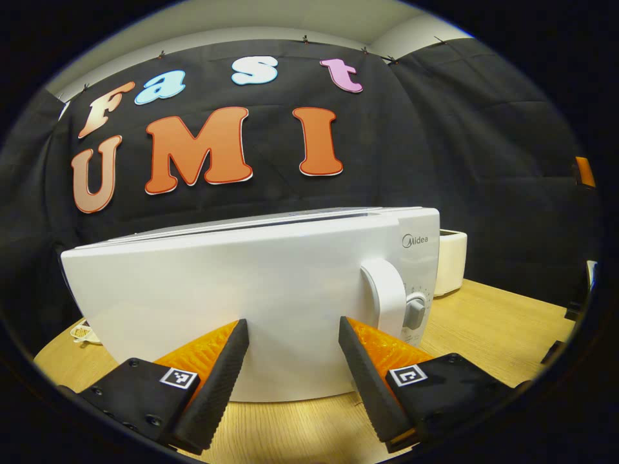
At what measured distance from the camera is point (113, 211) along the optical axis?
49.1 cm

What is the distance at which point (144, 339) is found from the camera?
0.368 ft

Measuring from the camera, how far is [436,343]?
0.850 feet

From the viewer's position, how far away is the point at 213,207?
609 millimetres

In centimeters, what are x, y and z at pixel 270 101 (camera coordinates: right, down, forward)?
(-12.7, -54.1, 60.1)

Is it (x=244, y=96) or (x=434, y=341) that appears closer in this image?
(x=434, y=341)

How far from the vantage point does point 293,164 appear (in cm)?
65.1

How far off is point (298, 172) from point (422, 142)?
0.551 metres

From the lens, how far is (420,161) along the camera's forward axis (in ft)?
2.269

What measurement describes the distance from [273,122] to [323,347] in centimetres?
72.3

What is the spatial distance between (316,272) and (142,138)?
797 mm

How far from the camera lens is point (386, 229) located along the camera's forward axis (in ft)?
0.495

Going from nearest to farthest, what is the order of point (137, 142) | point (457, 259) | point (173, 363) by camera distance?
point (173, 363), point (457, 259), point (137, 142)

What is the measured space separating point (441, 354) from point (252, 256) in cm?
34.1

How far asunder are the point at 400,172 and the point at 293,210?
44.9cm

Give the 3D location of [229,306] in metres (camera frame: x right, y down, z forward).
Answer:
(-0.055, 0.060, 0.128)

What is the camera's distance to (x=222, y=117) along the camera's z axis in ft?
1.856

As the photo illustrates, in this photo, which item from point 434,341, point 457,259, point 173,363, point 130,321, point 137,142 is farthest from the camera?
point 137,142

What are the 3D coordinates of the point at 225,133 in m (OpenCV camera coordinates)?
(-0.271, -0.379, 0.579)

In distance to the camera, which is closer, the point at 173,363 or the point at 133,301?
the point at 173,363

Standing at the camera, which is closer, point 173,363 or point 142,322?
point 173,363

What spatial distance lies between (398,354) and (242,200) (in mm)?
637

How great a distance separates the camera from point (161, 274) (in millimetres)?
116
